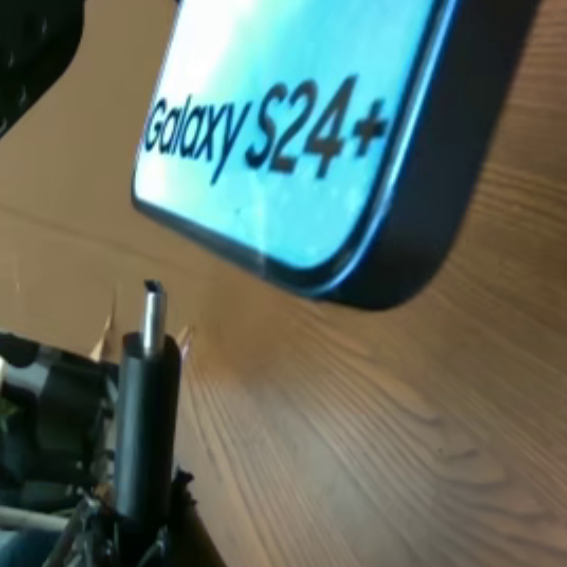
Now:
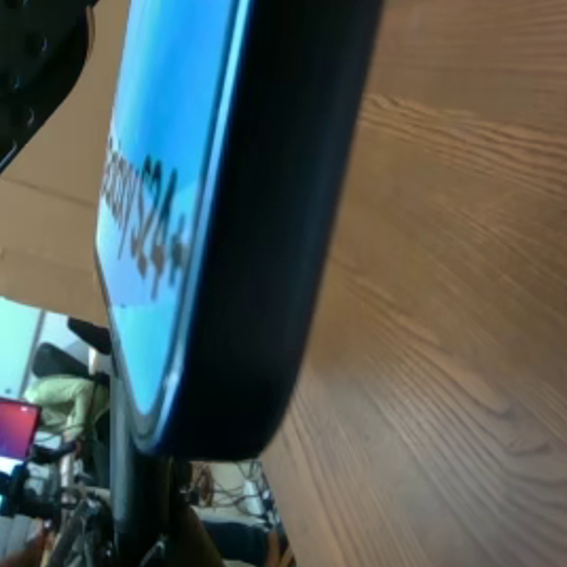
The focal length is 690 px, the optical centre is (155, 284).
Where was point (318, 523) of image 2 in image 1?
[245, 534]
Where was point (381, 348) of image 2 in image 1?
[309, 359]
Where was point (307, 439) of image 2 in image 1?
[233, 450]
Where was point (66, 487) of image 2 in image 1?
out of view
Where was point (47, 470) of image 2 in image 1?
out of view
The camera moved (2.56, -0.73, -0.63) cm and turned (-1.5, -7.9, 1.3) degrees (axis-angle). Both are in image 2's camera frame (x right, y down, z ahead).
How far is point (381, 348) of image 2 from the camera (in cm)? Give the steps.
Match in image 1: (309, 359)
Lens distortion: small
With the camera's turn undone = (309, 359) rotated by (1.5, 7.9, -1.3) degrees = (414, 339)
Disparity in x = 414 - 381 = 33 px
Pixels from centre = 414 - 155 = 259 px
Depth = (focal length · move right - pixels from centre · move ahead) / disparity = (690 · 2.56 - 259 · (-0.63)) / 33 = (1766.4 - (-163.17)) / 33 = 1929.57 / 33 = 58.5 cm
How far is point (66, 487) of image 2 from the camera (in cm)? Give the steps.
Match in image 1: out of view, so can't triangulate
Estimated depth ≈ 235.0 cm
